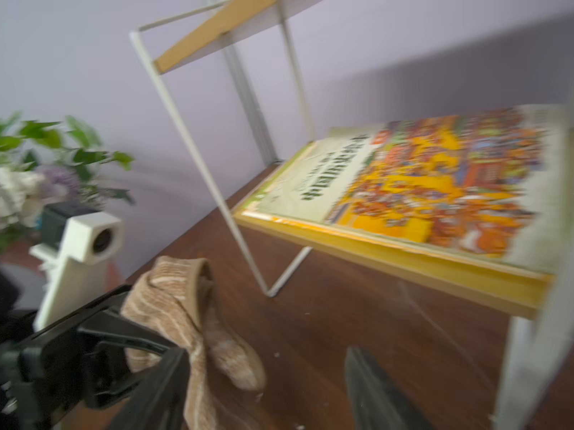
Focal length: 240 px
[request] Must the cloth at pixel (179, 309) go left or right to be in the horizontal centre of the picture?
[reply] Right.
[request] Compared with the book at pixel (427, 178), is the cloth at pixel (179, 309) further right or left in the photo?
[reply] Left.
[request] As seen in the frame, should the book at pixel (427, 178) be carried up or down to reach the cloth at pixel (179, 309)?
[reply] Down.
